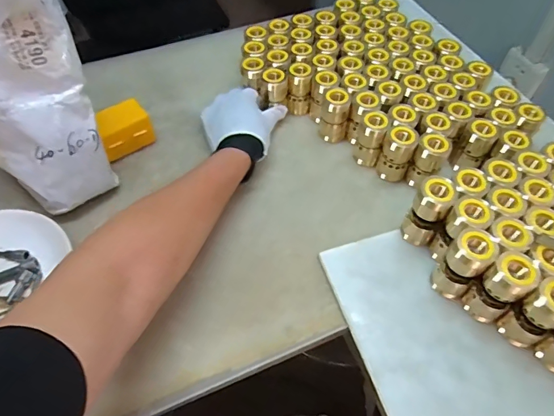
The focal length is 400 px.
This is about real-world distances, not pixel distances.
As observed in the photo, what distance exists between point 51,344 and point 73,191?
0.305 metres

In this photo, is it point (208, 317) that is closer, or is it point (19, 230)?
point (208, 317)

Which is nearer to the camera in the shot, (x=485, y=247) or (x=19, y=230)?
(x=485, y=247)

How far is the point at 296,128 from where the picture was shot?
2.048 feet

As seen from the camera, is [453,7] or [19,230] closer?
[19,230]

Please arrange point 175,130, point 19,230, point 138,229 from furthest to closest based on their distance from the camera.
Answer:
point 175,130
point 19,230
point 138,229

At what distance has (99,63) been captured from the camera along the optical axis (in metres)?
0.711

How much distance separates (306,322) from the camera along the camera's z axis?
1.491ft

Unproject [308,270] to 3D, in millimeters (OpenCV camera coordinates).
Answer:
(38, 76, 489)

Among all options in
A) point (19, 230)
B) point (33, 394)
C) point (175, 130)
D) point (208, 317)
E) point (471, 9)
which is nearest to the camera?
point (33, 394)

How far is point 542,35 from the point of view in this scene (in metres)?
0.749

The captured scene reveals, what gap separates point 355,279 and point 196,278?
185 mm

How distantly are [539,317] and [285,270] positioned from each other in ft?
0.875

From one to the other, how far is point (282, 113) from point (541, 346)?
439 millimetres

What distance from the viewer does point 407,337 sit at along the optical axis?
43.4cm

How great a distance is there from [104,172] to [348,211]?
32.1 cm

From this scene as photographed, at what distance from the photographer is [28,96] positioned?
440 mm

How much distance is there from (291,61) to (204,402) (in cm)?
93.0

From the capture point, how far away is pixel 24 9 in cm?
39.1

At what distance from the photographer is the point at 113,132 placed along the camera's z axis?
1.837 feet

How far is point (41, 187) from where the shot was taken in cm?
49.4

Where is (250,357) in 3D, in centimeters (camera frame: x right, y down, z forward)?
(-2.9, 16.0, 43.5)

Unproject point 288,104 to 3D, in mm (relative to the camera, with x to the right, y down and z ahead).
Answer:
(19, -163, 638)
